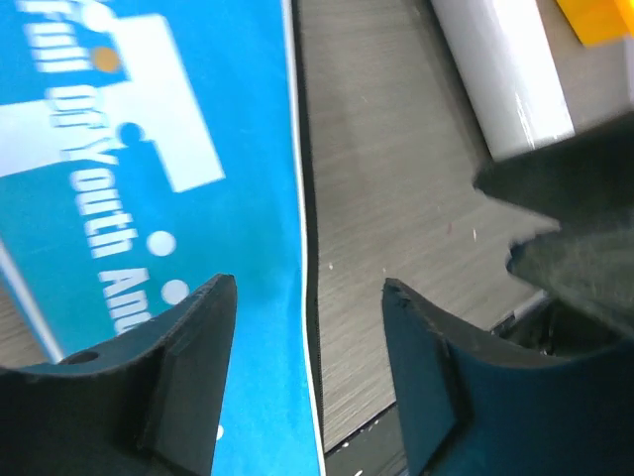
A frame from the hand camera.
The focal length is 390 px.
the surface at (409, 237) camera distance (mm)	312
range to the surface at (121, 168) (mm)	177
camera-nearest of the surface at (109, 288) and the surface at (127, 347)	surface at (127, 347)
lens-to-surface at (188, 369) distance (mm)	99
